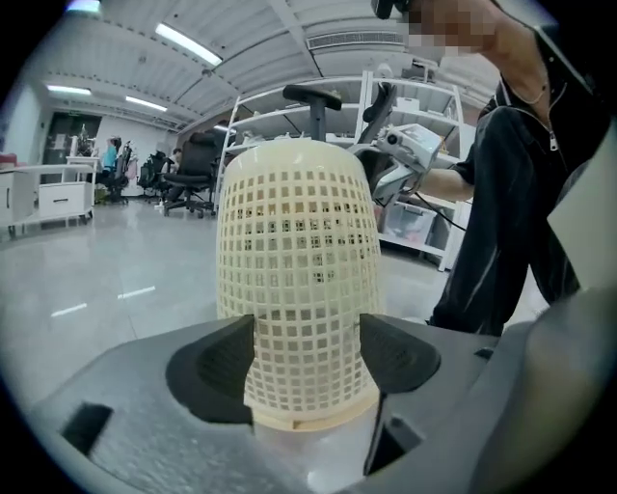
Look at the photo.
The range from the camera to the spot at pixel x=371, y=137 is 542 mm.
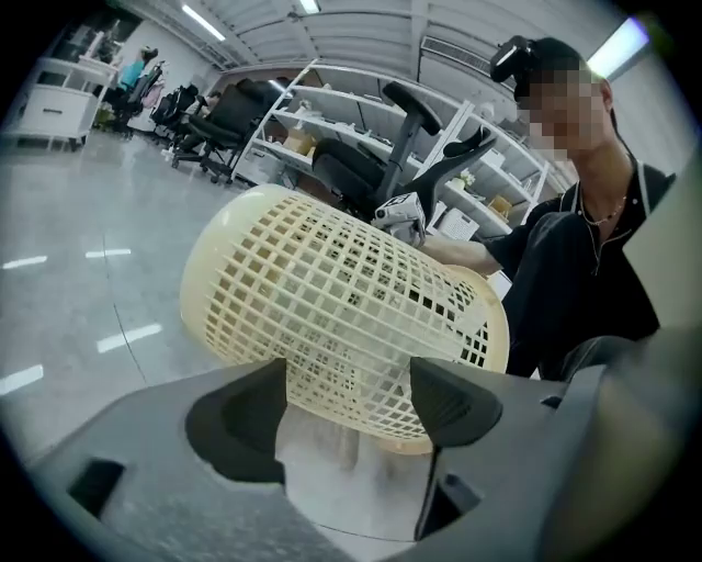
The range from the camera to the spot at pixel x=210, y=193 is 796 mm.
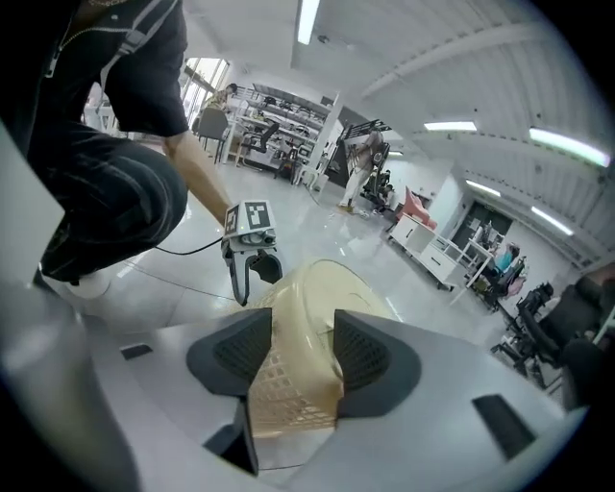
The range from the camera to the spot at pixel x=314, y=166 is 3503 mm.
